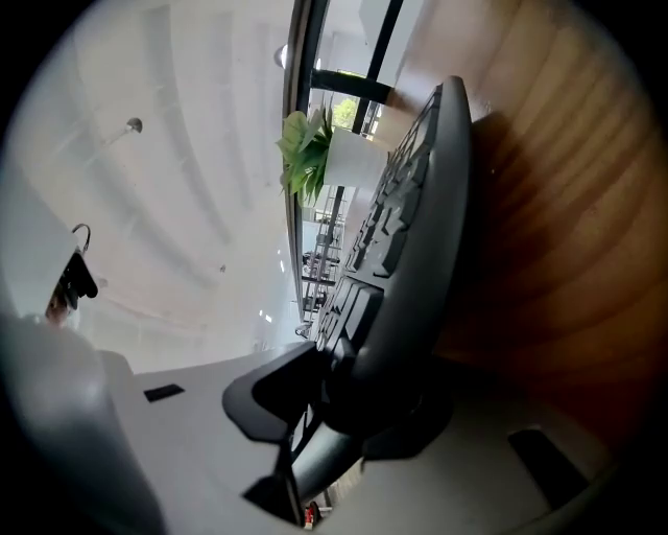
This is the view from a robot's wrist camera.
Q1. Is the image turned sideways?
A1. Yes, it is.

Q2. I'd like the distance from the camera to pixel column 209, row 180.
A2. 2.42 meters

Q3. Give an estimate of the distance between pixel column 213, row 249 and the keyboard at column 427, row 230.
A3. 4.07 meters

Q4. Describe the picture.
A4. A sideways fisheye view from a gripper shows a black keyboard on a wooden surface, with a potted plant and a bright room beyond.

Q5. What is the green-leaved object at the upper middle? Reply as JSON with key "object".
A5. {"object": "potted plant"}

